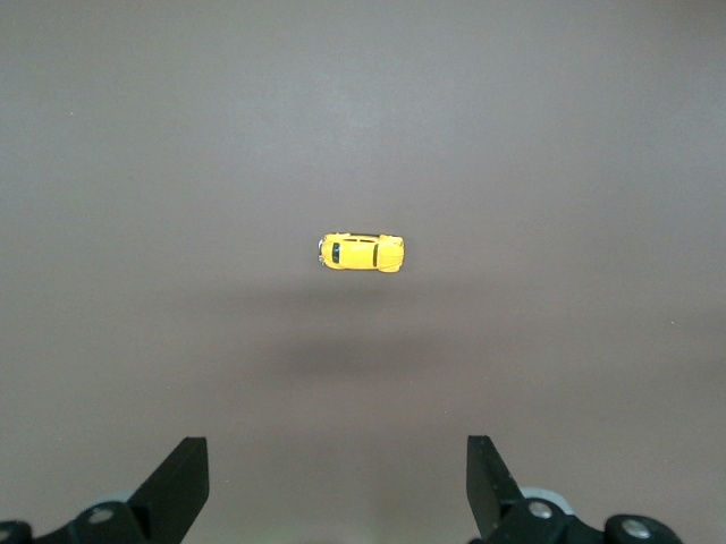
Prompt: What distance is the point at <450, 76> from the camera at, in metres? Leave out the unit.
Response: 0.544

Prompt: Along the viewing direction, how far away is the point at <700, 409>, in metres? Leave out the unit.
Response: 0.648

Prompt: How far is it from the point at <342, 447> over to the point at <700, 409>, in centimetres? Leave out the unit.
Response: 53.5

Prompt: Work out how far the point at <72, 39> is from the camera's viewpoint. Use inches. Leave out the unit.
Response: 20.5

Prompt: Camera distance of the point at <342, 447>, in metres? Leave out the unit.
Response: 0.639

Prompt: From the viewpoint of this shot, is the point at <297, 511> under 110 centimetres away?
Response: Yes

